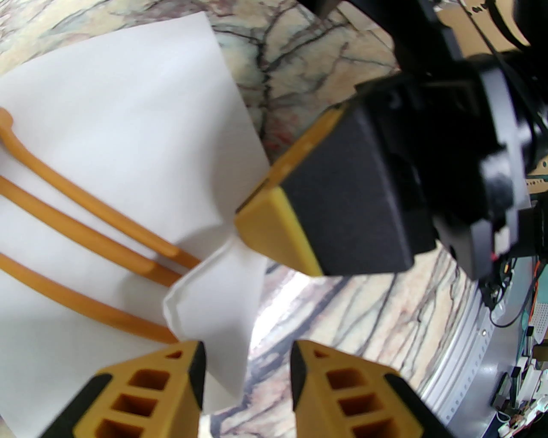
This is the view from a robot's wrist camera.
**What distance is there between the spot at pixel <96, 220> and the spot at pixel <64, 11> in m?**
0.135

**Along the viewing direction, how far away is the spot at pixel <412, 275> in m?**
0.174

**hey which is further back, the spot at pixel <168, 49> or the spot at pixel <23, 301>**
spot at pixel <168, 49>

